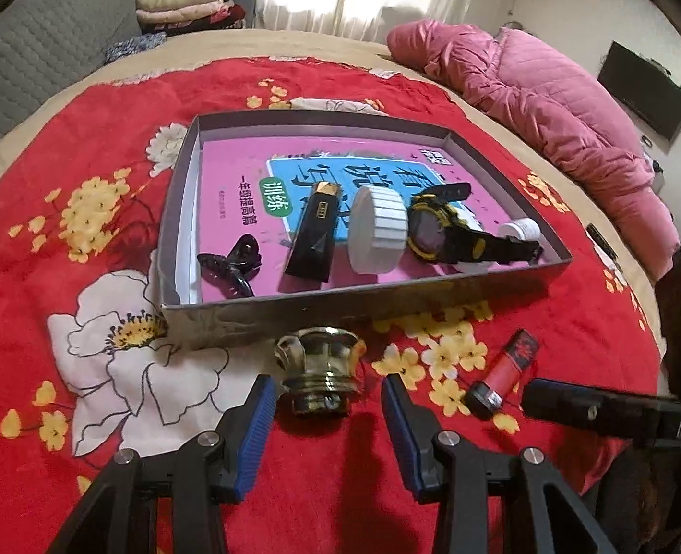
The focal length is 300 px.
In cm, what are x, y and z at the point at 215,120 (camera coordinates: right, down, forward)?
(-11.9, -15.6, 24.2)

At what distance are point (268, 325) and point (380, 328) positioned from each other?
6.5 cm

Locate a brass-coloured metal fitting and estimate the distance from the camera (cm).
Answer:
(319,371), 11.6 cm

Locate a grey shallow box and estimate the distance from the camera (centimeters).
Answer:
[257, 317], 12.4 centimeters

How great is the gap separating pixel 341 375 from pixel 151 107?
0.417m

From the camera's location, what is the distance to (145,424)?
3.68 inches

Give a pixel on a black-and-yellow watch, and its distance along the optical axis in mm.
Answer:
(449, 231), 165 mm

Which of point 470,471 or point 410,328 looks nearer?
point 470,471

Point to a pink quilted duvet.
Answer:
(549, 109)

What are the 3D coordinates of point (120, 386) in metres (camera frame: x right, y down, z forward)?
(-0.095, 0.044, 0.094)

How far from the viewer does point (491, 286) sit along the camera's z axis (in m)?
0.175

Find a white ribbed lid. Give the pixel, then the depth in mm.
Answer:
[379,229], 140 mm

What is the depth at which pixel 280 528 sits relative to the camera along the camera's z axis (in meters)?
0.085

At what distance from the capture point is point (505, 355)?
16.5cm

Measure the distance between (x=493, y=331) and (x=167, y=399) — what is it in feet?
0.654

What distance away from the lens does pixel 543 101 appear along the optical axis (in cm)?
56.2

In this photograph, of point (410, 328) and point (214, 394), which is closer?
point (214, 394)

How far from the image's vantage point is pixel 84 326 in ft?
0.349

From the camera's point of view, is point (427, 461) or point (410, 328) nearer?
point (427, 461)

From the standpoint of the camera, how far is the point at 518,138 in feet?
2.065

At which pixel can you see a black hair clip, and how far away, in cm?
(231,268), 14.1 cm

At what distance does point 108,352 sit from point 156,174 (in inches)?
6.81

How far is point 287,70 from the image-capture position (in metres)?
0.434
